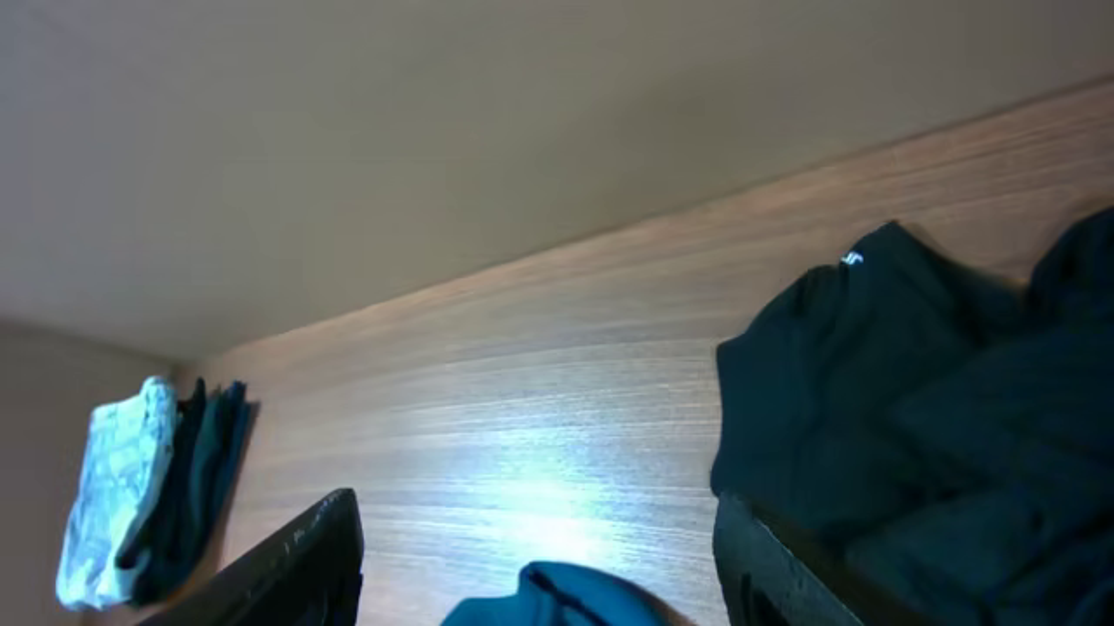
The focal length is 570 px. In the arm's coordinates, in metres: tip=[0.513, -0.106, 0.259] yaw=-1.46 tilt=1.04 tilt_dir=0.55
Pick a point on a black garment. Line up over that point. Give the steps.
Black garment: pixel (918, 407)
Spot straight below the gripper: (853, 573)
Offset right in the image ≈ 0.050 m
Offset up in the image ≈ 0.065 m
Image right, in the arm's axes = (cos(yaw), sin(yaw)) = (cos(-1.46), sin(-1.46)) = (0.111, -0.994)
Image up, in the arm's axes = (-sin(yaw), cos(yaw)) = (0.994, 0.111)
Move = offset right × image right + offset up × image up = 0.050 × (0.111, -0.994) + 0.065 × (0.994, 0.111) = (0.070, -0.042) m
New position = tip + move = (0.513, -0.106) + (0.070, -0.042) = (0.583, -0.148) m
Length of the move = √(0.070² + (-0.042)²) = 0.082 m
Lined up before moving (within 0.02 m)? 0.082 ≥ 0.02, so no
